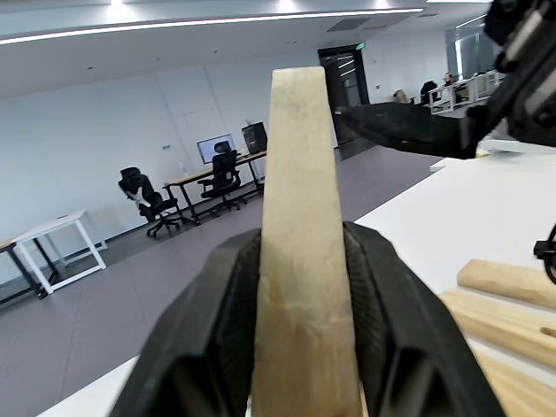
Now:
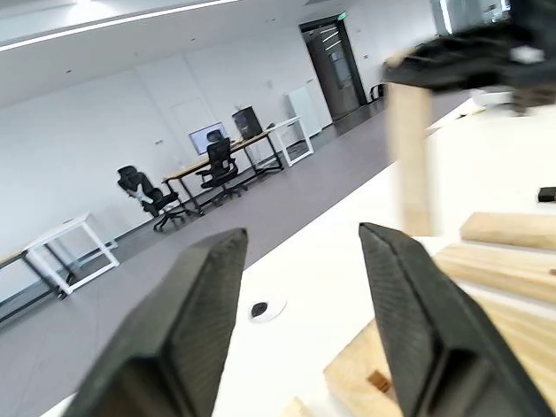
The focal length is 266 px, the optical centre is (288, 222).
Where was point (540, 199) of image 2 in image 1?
[536, 253]
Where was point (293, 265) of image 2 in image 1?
hidden
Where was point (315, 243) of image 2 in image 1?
hidden
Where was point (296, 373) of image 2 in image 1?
hidden
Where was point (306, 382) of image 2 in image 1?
hidden
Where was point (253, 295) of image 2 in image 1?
hidden
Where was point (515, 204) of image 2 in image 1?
[512, 256]
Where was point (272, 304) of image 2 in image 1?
hidden
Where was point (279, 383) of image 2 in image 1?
hidden
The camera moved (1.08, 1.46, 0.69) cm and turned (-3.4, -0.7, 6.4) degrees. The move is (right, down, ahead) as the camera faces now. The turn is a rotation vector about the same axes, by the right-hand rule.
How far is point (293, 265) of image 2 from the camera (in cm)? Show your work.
Match in image 1: hidden, so can't triangulate
Depth ≈ 46.1 cm
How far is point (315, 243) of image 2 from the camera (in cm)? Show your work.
Match in image 1: hidden, so can't triangulate
Depth ≈ 49.9 cm
